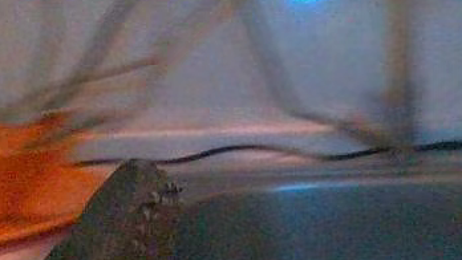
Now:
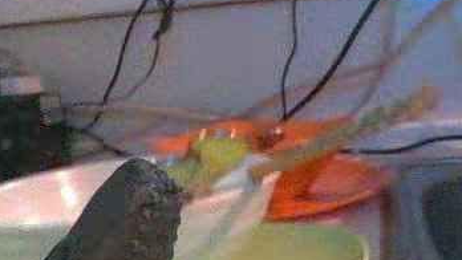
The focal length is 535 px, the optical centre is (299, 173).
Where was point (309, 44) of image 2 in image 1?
[68, 36]
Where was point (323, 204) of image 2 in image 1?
[20, 231]
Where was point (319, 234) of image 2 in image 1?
out of view
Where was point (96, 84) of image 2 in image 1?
out of view
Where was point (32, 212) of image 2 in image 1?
out of view
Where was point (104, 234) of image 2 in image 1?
on the gripper
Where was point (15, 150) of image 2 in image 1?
out of view
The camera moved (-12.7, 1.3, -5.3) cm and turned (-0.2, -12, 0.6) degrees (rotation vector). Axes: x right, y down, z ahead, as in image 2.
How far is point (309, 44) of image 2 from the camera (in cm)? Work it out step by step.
In image 1: (68, 36)
Lens distortion: small
Corrected for the turn = (68, 36) rotated by (0.2, 12, -0.6) degrees = (190, 45)
Disparity in x = 190 - 309 = -119 px
Pixels from centre = 190 - 299 = -109 px
Depth = (focal length * move right - pixels from centre * move ahead) / disparity = (535 * (-12.7) - (-109) * (-5.3)) / (-119) = (-6794.5 - 577.7) / (-119) = -7372.2 / (-119) = 62.0 cm
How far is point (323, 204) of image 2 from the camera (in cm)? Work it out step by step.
In image 1: (20, 231)
Lens distortion: small
Corrected for the turn = (20, 231) rotated by (0.2, 12, -0.6) degrees = (151, 227)
Disparity in x = 151 - 323 = -172 px
Pixels from centre = 151 - 299 = -148 px
Depth = (focal length * move right - pixels from centre * move ahead) / disparity = (535 * (-12.7) - (-148) * (-5.3)) / (-172) = (-6794.5 - 784.4) / (-172) = -7578.9 / (-172) = 44.1 cm
